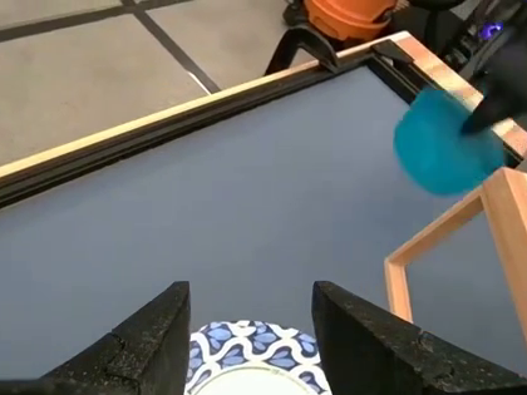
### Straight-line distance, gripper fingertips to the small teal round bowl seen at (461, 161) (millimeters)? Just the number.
418

